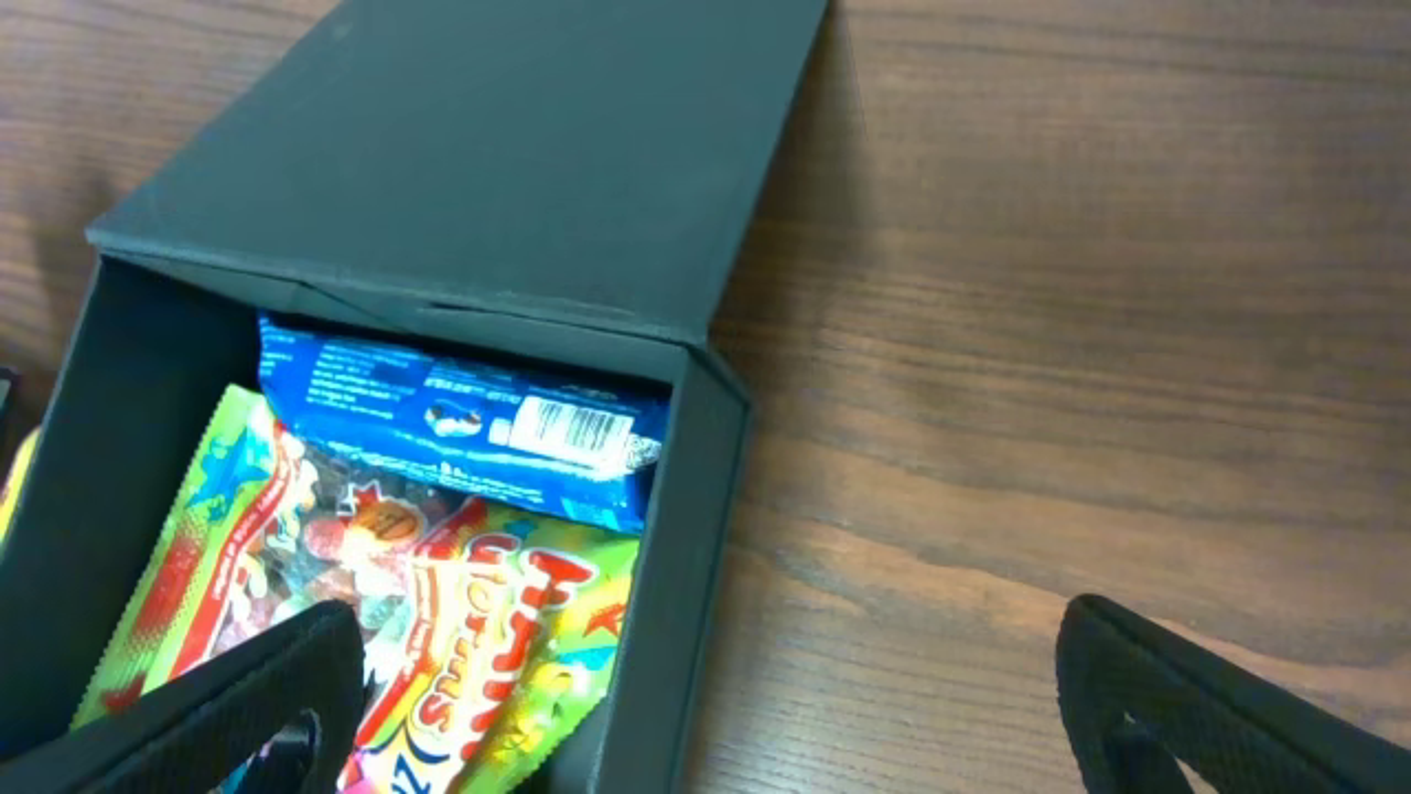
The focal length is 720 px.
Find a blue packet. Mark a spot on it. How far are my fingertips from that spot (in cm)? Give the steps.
Where the fingertips would meet: at (697, 656), depth ≈ 9.5 cm
Blue packet: at (525, 440), depth ≈ 21.2 cm
Forward = object depth - fingertip depth = 21.2 - 9.5 = 11.7 cm
Right of the fingertips ≈ -5.1 cm
Down from the fingertips ≈ -2.1 cm
Distance = √(forward² + right² + down²) = √(11.7² + (-5.1)² + (-2.1)²) = 12.9 cm
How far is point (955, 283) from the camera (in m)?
0.240
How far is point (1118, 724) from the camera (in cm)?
7.6
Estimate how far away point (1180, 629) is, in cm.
20.7
